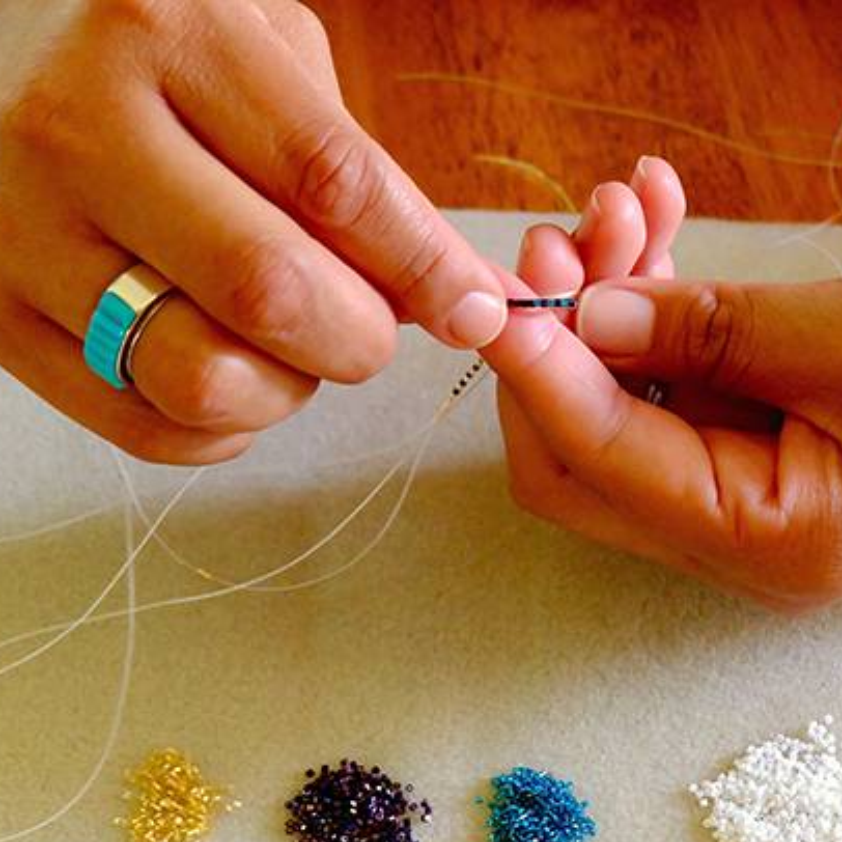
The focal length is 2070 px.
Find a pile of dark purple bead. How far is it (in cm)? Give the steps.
Pixel: (355, 820)
Edge pixels: (287, 811), (428, 822)
Apparent size = √((428 − 287)² + (822 − 811)²) = 141 px
Real size ≈ 3.0 cm
Distance = focal length × real size ÷ apparent size = 2070 × 3.0 ÷ 141 = 44.0 cm
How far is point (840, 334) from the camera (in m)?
0.439
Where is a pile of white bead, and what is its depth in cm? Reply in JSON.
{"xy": [791, 803], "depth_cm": 45.4}
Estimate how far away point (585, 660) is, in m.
0.472
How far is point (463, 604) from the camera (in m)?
0.477
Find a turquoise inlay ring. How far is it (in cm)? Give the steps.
Pixel: (123, 322)
Edge pixels: (100, 376), (150, 266)
Apparent size = √((150 − 100)² + (376 − 266)²) = 121 px
Real size ≈ 2.3 cm
Distance = focal length × real size ÷ apparent size = 2070 × 2.3 ÷ 121 = 39.3 cm
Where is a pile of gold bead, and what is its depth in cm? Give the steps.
Pixel: (171, 803)
Edge pixels: (127, 832), (204, 778)
Apparent size = √((204 − 127)² + (832 − 778)²) = 94 px
Real size ≈ 2.0 cm
Distance = focal length × real size ÷ apparent size = 2070 × 2.0 ÷ 94 = 44.0 cm
